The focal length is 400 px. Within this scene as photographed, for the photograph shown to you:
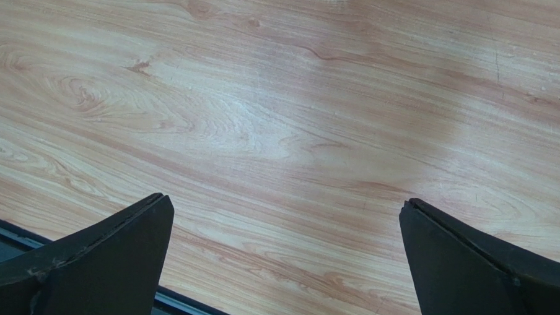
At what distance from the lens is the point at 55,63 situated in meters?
0.38

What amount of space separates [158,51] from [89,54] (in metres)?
0.07

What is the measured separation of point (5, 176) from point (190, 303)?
0.792ft

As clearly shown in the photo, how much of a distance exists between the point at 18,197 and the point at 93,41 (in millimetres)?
197

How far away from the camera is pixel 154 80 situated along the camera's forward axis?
0.35 metres

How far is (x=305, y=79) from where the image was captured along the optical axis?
0.31m

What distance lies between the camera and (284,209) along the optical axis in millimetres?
337

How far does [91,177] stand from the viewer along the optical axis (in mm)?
391

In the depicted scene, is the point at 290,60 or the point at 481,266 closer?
the point at 481,266

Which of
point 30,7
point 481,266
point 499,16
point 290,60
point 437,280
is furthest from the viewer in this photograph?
point 30,7

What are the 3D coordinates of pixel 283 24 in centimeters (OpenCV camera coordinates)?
(0.3, -10.2, 30.5)

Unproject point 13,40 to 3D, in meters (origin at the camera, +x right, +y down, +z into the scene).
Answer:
(-0.256, -0.112, 0.384)

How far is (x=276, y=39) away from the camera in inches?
12.15

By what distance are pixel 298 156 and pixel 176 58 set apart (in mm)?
132

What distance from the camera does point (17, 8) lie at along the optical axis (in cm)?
37.4

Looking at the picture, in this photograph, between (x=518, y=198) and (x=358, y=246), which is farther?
(x=358, y=246)

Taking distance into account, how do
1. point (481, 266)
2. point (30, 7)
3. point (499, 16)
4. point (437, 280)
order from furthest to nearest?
point (30, 7) → point (499, 16) → point (437, 280) → point (481, 266)

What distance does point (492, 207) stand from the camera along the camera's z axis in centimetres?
28.7

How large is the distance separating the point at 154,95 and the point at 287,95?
0.12 metres

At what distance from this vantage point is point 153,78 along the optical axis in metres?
0.35

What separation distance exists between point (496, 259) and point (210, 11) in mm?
291

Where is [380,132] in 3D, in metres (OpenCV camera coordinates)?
(0.076, -0.019, 0.300)

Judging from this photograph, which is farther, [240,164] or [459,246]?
[240,164]
